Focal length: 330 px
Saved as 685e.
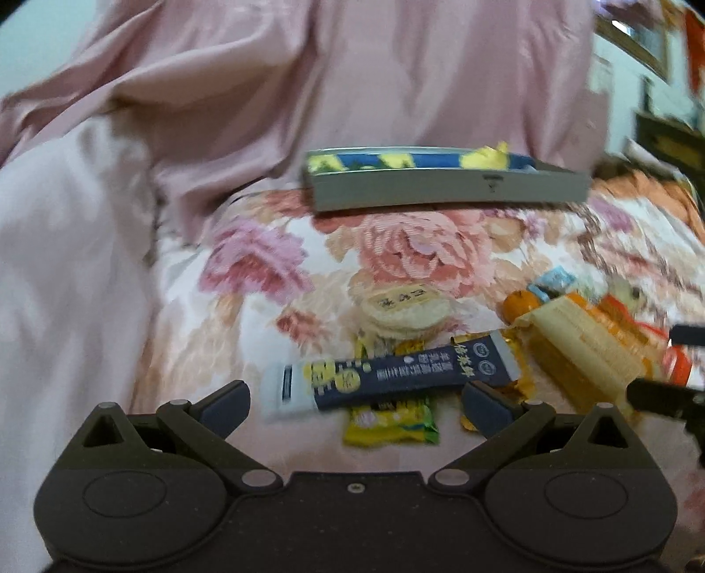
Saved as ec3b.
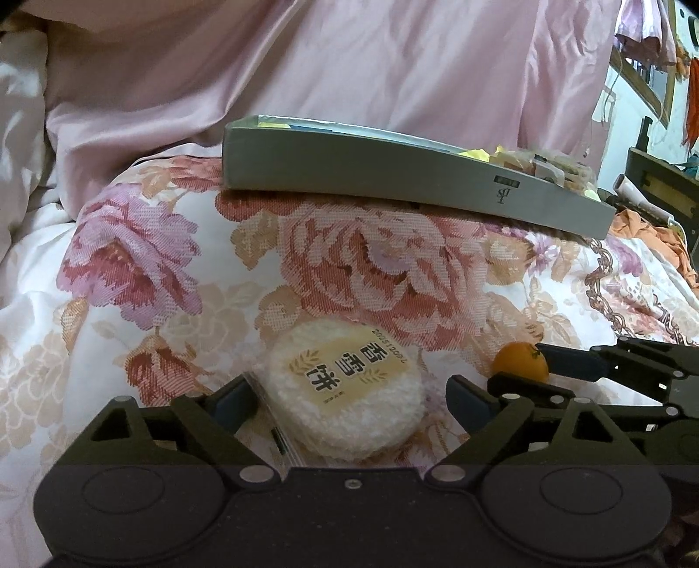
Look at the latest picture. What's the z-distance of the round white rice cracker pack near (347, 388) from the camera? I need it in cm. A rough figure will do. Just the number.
13

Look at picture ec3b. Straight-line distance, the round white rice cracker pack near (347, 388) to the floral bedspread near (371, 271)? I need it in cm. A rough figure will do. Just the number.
9

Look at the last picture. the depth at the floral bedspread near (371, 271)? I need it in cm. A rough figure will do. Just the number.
20

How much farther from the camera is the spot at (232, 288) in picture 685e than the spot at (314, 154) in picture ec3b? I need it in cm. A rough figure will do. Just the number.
12

